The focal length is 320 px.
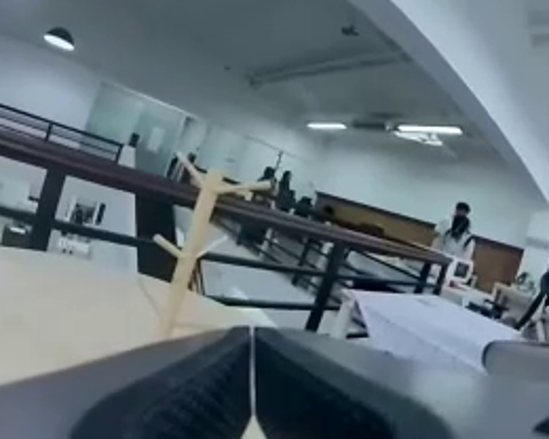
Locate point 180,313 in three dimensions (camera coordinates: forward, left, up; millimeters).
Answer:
(699, 209, -216)

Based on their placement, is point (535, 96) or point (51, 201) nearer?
point (51, 201)

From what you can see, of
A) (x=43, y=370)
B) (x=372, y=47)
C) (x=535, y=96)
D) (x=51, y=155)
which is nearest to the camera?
(x=43, y=370)

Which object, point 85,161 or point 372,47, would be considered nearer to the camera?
point 85,161

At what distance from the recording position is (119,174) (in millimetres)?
932

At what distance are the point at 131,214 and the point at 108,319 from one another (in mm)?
3853

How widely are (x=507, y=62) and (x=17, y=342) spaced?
355.9 centimetres

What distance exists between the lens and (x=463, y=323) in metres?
1.392

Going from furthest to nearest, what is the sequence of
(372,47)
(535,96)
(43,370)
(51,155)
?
(372,47) → (535,96) → (51,155) → (43,370)

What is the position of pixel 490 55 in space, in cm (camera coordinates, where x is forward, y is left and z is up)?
(208.4, -176.0, 124.9)

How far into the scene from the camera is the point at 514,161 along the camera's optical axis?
293.9 centimetres

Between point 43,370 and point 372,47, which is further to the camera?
point 372,47

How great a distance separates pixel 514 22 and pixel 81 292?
3.856m

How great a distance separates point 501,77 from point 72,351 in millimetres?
3223

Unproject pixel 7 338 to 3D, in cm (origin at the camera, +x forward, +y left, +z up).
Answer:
(37.8, 38.8, -19.1)

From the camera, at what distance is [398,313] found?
1.267m

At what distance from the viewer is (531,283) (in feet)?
13.499

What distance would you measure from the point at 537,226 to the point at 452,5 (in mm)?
4351

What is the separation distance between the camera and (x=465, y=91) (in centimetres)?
194.1

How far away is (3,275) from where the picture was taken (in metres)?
0.509

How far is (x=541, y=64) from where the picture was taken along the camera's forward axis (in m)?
2.952

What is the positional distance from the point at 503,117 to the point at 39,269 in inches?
125.24

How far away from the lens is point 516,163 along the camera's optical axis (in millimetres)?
2972
